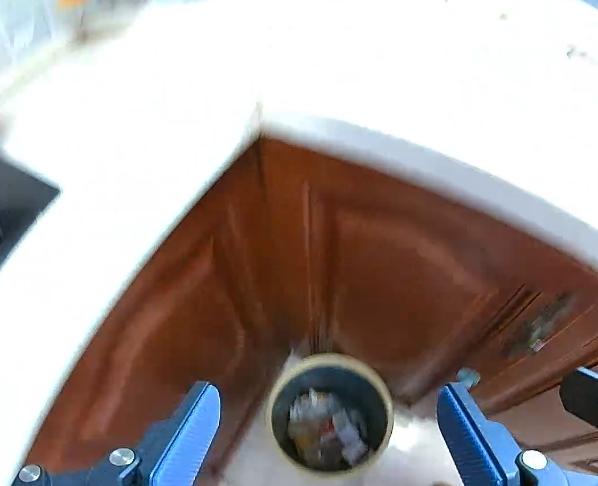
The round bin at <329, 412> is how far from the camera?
73.3 cm.
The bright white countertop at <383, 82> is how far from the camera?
27.3 cm.
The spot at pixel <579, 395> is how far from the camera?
10.3 cm.
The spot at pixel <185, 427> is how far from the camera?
8.0 cm.
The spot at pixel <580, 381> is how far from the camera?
10.3 cm.
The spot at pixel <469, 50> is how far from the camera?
34.7 cm.
